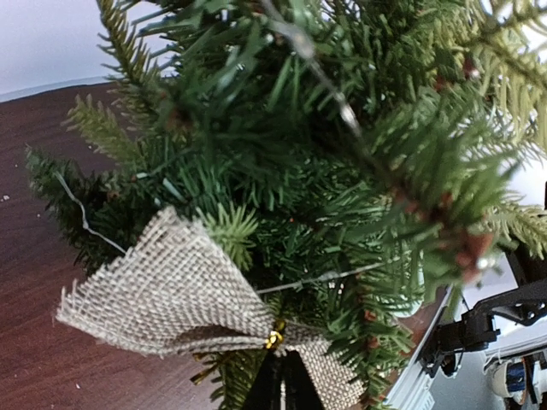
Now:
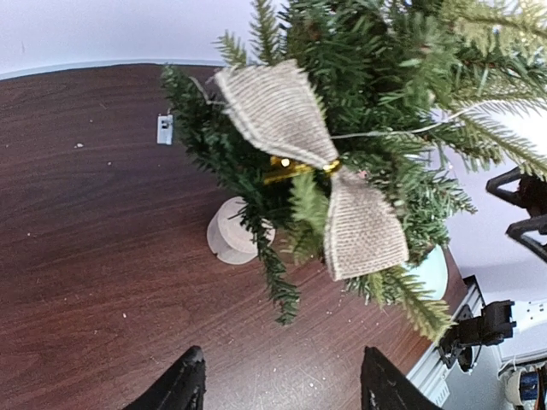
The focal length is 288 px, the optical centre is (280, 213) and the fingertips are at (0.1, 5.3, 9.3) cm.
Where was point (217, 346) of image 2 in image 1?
[179, 405]
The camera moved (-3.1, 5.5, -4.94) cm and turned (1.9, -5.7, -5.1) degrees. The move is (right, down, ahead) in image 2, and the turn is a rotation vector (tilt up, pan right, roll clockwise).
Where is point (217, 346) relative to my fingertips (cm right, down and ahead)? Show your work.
In image 1: (179, 405)
Lens distortion: too large to triangulate
Depth by eye ~ 31.2 cm
Right of the camera ~ -7.5 cm
Down from the camera ~ 15.8 cm
From the fingertips = (right, down, depth) - fingertips = (-7.5, 15.8, 31.2) - (0.1, 5.3, 9.3) = (-7.6, 10.5, 21.9) cm
Between the fingers? no
